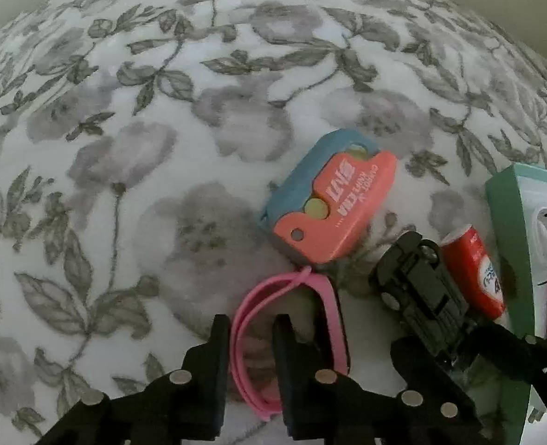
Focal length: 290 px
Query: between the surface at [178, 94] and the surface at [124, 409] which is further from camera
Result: The surface at [178, 94]
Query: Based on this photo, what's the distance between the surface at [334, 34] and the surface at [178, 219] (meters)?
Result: 0.176 m
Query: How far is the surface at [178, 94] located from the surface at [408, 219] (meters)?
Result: 0.151 m
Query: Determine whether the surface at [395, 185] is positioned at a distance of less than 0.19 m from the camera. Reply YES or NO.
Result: YES
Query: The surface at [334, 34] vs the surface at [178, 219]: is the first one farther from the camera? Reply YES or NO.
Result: YES
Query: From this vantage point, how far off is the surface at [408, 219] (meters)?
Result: 0.142 m
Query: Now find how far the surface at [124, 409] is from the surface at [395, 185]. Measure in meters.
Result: 0.157 m
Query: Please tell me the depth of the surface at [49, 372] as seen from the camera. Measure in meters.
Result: 0.104 m
